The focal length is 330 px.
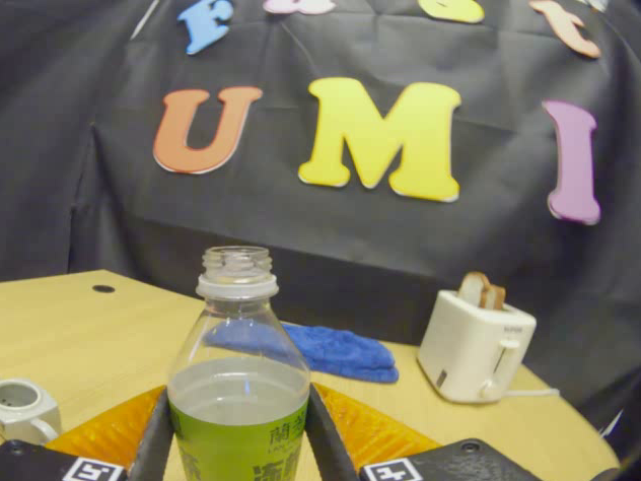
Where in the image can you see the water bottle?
[239, 465]

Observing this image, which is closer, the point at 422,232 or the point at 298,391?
the point at 298,391

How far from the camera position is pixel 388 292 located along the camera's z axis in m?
0.737

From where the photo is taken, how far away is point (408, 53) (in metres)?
0.765

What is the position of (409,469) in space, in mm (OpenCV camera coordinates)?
(30, 68, 69)

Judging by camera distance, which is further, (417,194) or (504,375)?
(417,194)

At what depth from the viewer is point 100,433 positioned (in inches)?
2.95

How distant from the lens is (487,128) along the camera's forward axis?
70.0cm

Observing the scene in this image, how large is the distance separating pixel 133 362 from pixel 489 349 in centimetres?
49.5

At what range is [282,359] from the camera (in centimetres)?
12.0

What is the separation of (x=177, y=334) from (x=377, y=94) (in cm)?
76.6

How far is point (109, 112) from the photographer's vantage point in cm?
96.7

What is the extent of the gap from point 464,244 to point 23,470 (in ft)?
2.547

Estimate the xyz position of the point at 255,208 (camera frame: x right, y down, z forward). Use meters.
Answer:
(-0.160, -0.093, 0.821)

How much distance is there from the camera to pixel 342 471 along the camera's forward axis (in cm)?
7.6

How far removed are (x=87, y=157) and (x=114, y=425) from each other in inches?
46.32

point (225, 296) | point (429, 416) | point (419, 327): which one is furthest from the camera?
point (419, 327)

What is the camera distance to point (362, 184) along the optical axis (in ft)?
2.533
